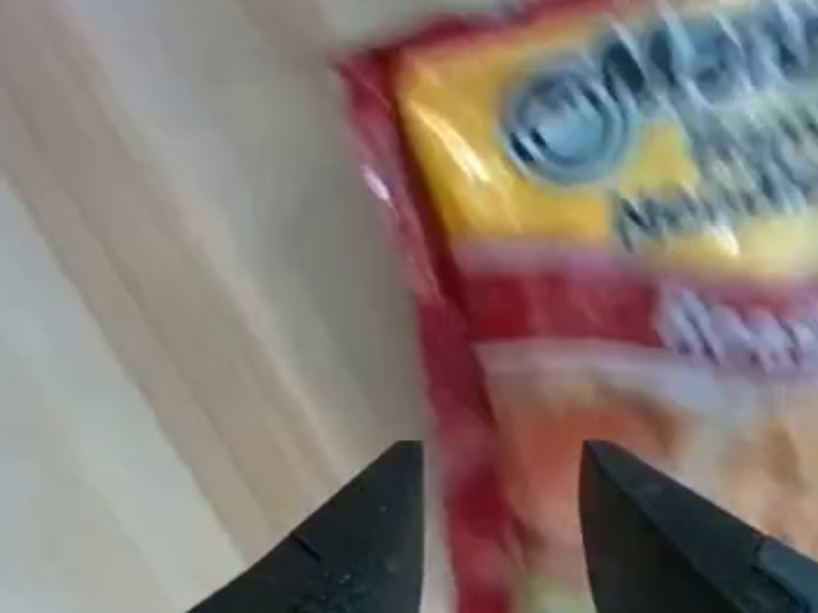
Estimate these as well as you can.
gripper advance to level with the packet (mm): 33
Cam-frame end effector up/down to face the packet: up
sideways offset of the packet from fingertips (mm): right 45
